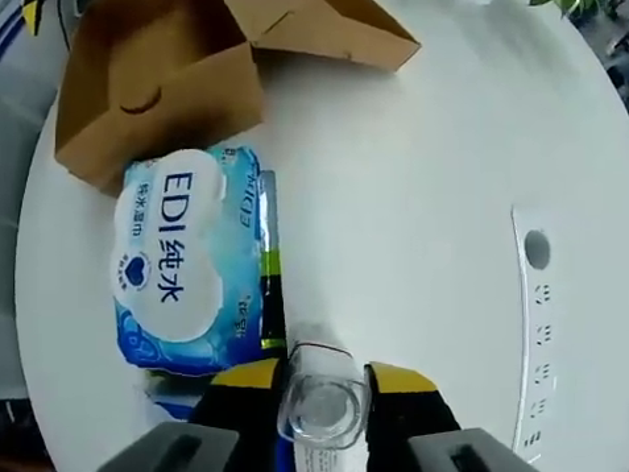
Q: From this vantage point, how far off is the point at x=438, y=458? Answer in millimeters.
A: Estimated at 46 mm.
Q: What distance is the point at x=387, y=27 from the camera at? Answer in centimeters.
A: About 21.0 cm.
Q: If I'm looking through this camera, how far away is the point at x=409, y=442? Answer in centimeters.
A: Depth: 5.5 cm.
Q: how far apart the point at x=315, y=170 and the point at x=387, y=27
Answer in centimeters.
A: Around 16.9 cm.
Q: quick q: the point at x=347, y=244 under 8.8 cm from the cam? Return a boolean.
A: false
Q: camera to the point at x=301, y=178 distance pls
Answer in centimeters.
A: That's 21.5 cm.
